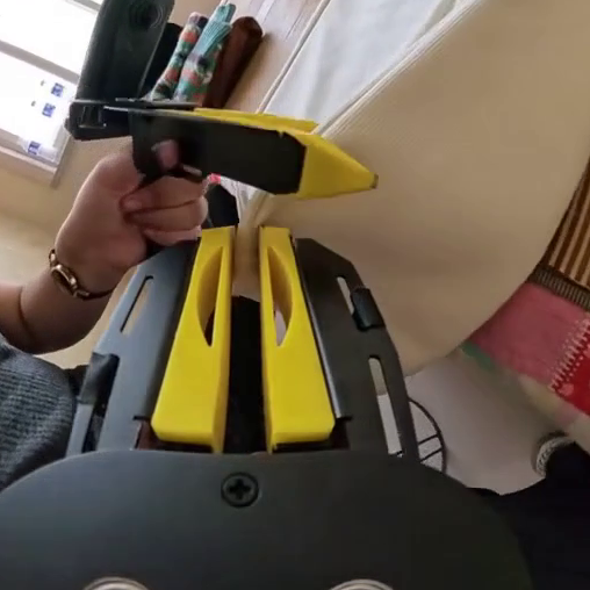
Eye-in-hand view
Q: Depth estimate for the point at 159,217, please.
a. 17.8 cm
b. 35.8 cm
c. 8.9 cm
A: a
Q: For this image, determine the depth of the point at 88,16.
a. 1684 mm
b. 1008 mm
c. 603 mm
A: b
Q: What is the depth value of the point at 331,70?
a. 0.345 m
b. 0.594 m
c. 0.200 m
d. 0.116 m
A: a
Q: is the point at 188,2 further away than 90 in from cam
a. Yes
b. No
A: b
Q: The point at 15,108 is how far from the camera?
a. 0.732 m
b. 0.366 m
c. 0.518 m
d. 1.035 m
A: d
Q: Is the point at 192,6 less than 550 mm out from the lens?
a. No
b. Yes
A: a
